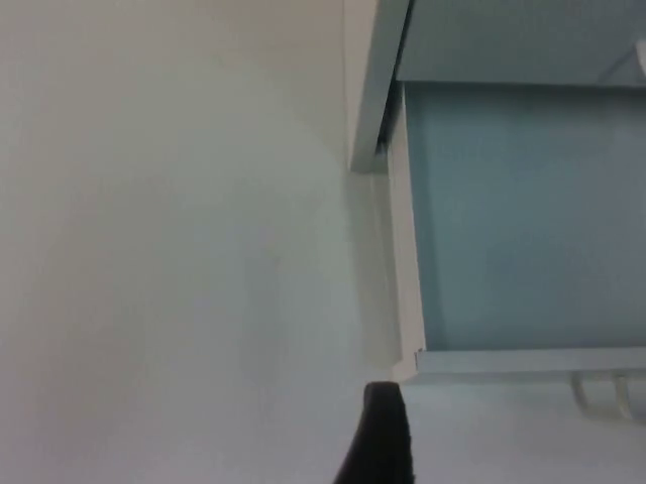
Prompt: Work out how far the point at <242, 432> is from the camera's viewpoint. I need it in mm. Reply in plain English.
Response: The depth is 364 millimeters.

Prompt: What's the depth to the open drawer at <515, 212>? I need it in mm. Reply in plain English.
Response: 427 millimeters or so.

Prompt: Depth of the point at <363, 368> from the viewer? I need it in mm. Reply in plain English.
Response: Roughly 382 millimeters from the viewpoint.

Prompt: Along the viewing direction, how far away is the point at <48, 325>? I need it in mm. Reply in plain English.
Response: 386 millimeters from the camera.

Prompt: How far is the point at <348, 389> from where the picture was taken? I need it in mm. Reply in plain English.
Response: Somewhere near 376 millimeters.

